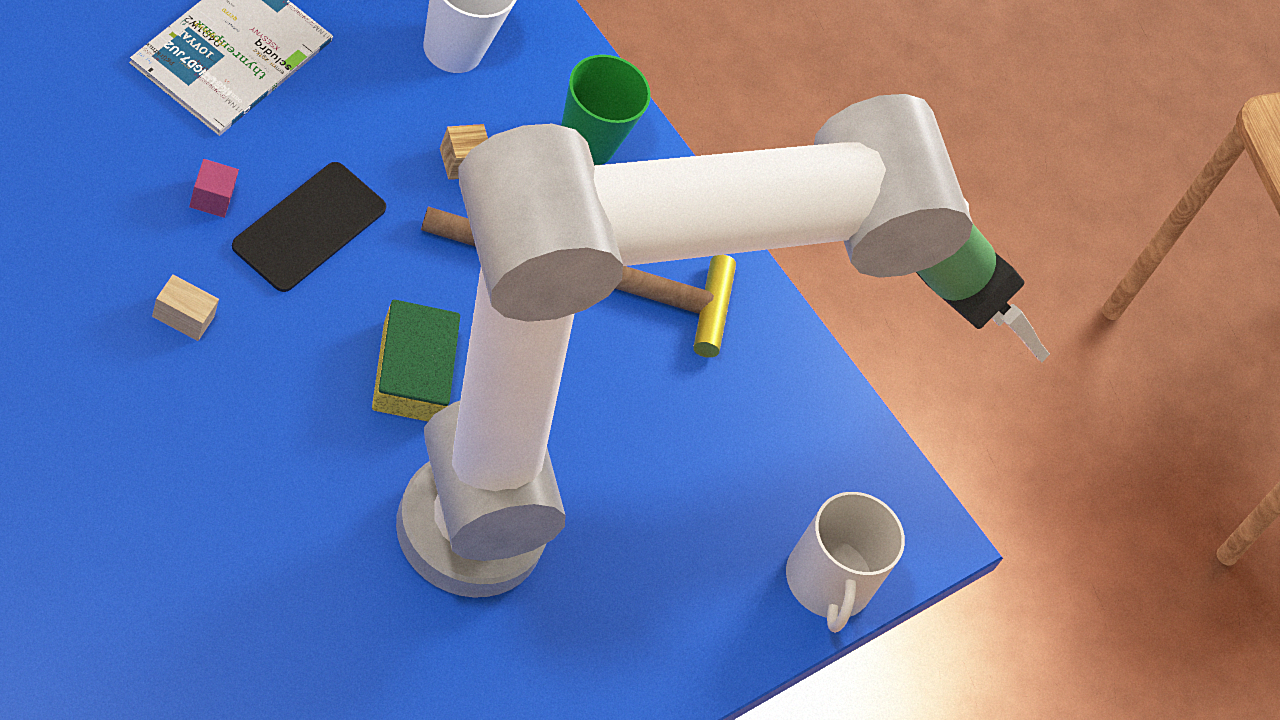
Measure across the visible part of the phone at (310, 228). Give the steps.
True span ≈ 7.5 cm
Edge pixels: (286, 198), (332, 255)
Span in the image = √((332 - 286)² + (255 - 198)²) = 73 px
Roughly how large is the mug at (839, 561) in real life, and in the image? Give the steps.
True span ≈ 12.4 cm
Edge pixels: (807, 607), (882, 502)
Span in the image = √((882 - 807)² + (607 - 502)²) = 129 px
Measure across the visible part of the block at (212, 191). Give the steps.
True span ≈ 4.8 cm
Edge pixels: (206, 211), (221, 164)
Span in the image = √((221 - 206)² + (211 - 164)²) = 49 px
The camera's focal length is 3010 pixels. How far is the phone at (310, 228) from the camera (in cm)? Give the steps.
Depth = focal length × true span / span in the image = 3010 × 7.5 / 73 = 309.2 cm
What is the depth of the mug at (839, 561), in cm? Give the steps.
Depth = focal length × true span / span in the image = 3010 × 12.4 / 129 = 289.3 cm
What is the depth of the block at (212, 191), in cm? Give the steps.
Depth = focal length × true span / span in the image = 3010 × 4.8 / 49 = 294.9 cm
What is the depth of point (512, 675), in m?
2.77
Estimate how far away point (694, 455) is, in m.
2.95
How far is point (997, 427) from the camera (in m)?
3.92
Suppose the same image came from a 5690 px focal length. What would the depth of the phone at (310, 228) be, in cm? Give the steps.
Depth = focal length × true span / span in the image = 5690 × 7.5 / 73 = 584.6 cm
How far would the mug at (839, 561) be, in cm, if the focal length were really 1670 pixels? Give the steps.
Depth = focal length × true span / span in the image = 1670 × 12.4 / 129 = 160.5 cm
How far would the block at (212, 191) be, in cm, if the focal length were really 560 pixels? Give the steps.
Depth = focal length × true span / span in the image = 560 × 4.8 / 49 = 54.9 cm
